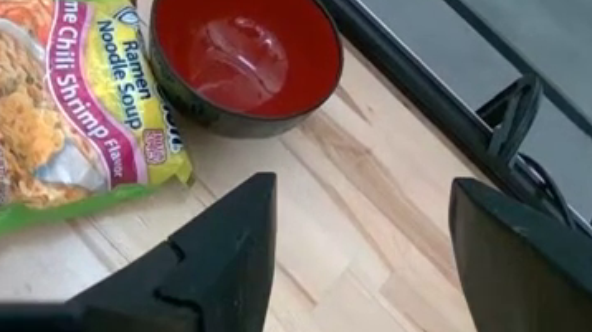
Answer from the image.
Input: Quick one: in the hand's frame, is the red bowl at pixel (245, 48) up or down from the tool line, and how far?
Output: Move 2.9 centimetres down.
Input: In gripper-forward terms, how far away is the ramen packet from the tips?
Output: 16.6 centimetres forward.
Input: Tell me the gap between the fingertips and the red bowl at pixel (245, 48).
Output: The red bowl is 24.3 centimetres away.
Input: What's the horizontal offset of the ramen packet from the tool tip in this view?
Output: 14.3 centimetres to the left, more or less.
